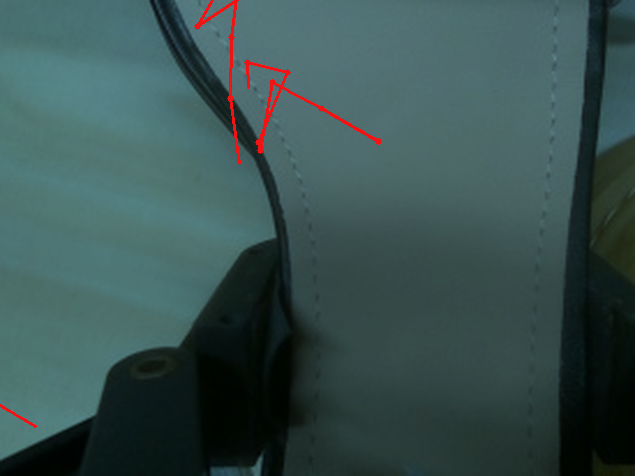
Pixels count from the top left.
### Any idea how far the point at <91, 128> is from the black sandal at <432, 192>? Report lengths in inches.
about 5.7 inches

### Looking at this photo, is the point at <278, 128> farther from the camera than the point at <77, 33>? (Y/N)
N

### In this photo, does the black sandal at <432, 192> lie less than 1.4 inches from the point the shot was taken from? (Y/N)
N

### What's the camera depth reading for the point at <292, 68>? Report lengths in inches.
about 3.0 inches

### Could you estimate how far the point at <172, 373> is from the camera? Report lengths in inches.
about 2.7 inches

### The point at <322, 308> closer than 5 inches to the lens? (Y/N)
Y

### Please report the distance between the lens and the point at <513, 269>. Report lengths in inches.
about 2.9 inches

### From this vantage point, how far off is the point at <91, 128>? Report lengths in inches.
about 7.1 inches

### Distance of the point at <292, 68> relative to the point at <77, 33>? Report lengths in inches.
about 5.5 inches

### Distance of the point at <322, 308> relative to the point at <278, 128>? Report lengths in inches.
about 1.1 inches

